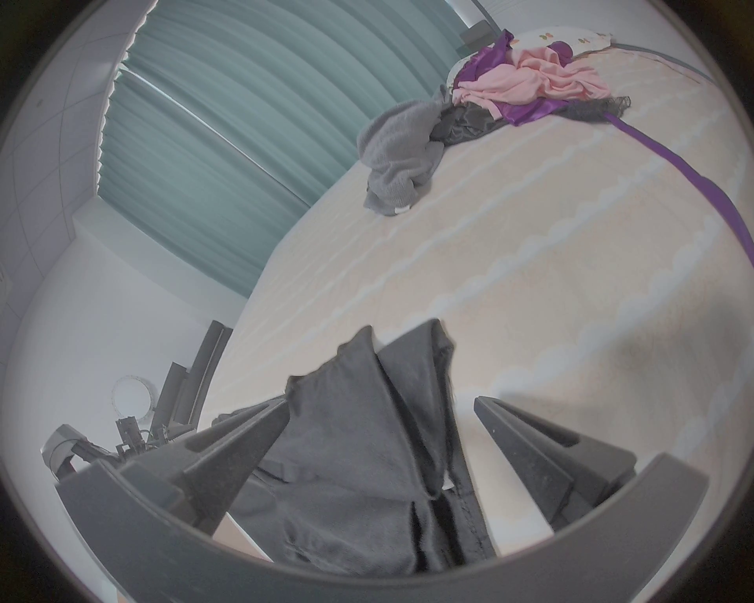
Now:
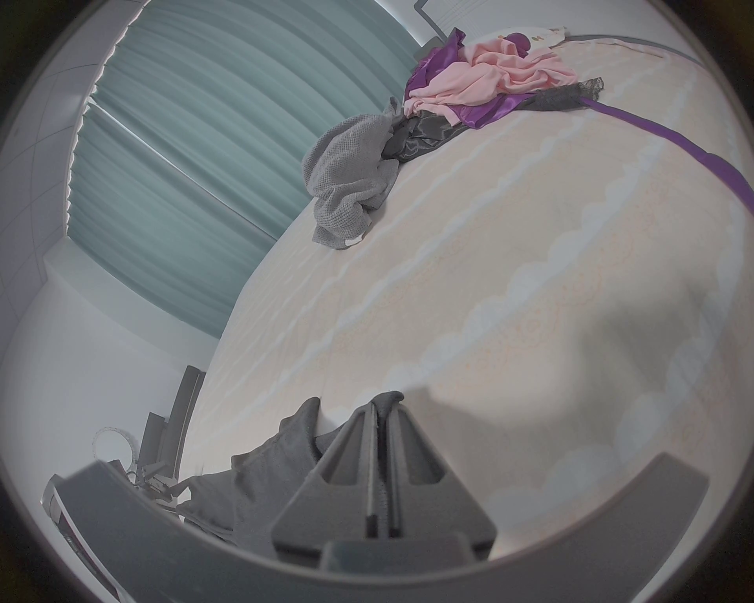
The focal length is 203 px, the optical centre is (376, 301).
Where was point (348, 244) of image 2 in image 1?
[396, 212]
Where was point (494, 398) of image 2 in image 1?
[503, 313]
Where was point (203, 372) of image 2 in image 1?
[228, 327]
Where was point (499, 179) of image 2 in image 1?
[526, 174]
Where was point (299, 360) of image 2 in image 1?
[351, 299]
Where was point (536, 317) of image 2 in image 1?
[534, 267]
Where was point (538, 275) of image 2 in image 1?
[540, 243]
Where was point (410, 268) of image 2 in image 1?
[452, 233]
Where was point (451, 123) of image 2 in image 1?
[494, 117]
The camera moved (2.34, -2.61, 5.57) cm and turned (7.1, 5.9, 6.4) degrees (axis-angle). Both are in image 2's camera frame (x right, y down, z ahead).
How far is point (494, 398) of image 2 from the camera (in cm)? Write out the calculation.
Same point in image 1: (503, 313)
Lens distortion: too large to triangulate
Estimated depth ≈ 7.3 cm
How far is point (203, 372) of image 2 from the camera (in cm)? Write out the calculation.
Same point in image 1: (228, 327)
Lens distortion: too large to triangulate
Estimated depth ≈ 172.1 cm
